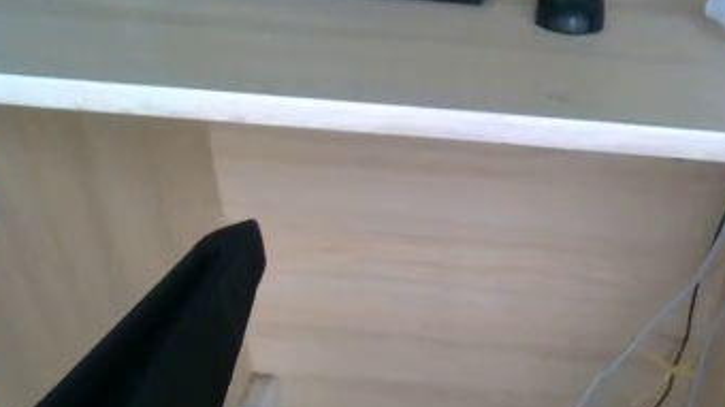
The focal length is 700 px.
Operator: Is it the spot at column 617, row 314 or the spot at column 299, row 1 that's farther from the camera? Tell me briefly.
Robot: Probably the spot at column 617, row 314.
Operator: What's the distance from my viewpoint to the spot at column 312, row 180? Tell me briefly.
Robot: That's 98.5cm.
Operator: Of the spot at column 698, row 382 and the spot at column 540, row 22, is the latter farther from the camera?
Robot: no
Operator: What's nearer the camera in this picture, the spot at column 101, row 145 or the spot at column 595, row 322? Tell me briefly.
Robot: Looks like the spot at column 101, row 145.
